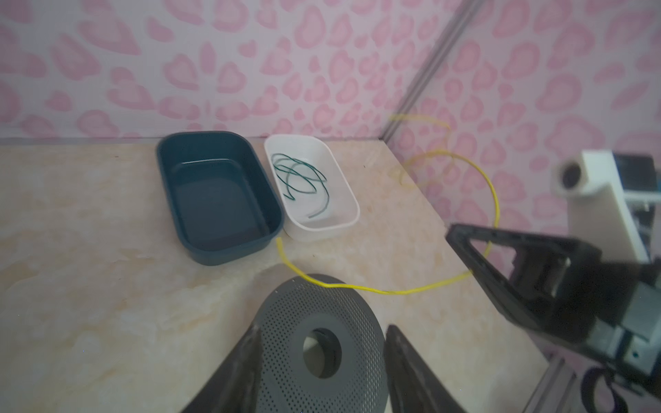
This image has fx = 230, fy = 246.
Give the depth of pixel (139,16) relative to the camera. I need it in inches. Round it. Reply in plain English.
The z-distance from the camera to pixel (139,16) is 14 in.
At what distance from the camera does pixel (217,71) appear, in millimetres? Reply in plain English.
The estimated depth of pixel (217,71) from the camera is 461 mm.
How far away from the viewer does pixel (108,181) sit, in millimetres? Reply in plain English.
From the lens, pixel (108,181) is about 394 mm away.
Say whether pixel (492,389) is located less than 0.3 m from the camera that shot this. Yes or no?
no
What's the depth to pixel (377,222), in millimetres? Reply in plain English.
The camera sees pixel (377,222) at a depth of 579 mm.
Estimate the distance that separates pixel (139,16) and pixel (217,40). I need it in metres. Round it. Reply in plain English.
The Euclidean distance from pixel (139,16) to pixel (217,40) measures 0.11 m.
